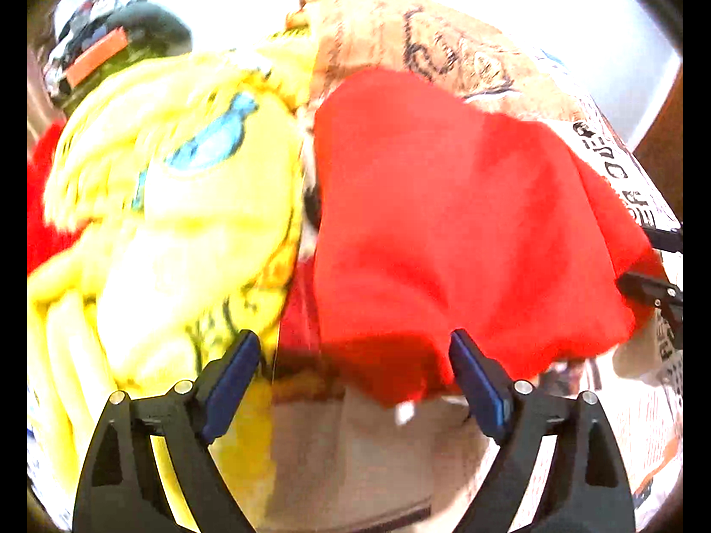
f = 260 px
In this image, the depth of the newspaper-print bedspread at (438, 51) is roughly 246mm.
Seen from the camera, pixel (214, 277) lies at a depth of 102mm.
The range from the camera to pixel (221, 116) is 112mm.
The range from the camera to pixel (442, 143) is 152mm.
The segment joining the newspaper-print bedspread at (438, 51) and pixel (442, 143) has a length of 229mm.
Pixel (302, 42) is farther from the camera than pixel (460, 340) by 109mm.
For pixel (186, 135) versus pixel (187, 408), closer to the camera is pixel (187, 408).
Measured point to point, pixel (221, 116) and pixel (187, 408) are 137mm apart.
